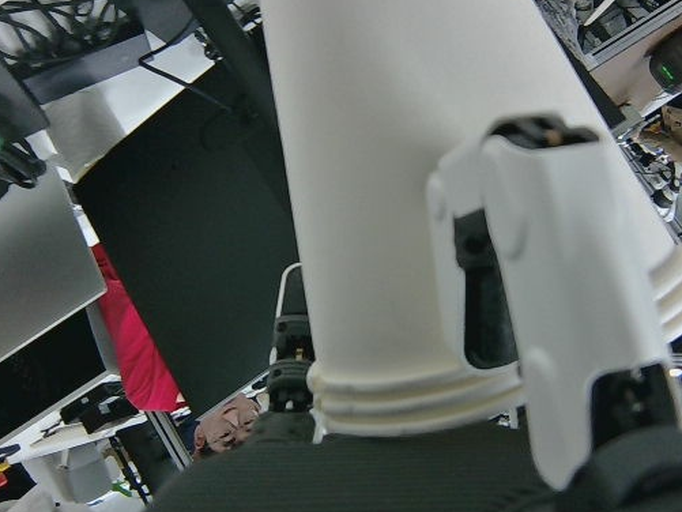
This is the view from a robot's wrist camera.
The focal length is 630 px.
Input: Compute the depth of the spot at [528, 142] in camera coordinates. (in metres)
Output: Approx. 0.100 metres.
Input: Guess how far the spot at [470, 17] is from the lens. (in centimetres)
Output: Approx. 16.4 centimetres.
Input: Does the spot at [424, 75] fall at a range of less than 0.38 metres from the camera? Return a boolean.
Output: True
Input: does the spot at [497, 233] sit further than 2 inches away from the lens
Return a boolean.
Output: True
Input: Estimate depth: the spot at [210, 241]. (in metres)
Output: Approx. 0.686 metres.
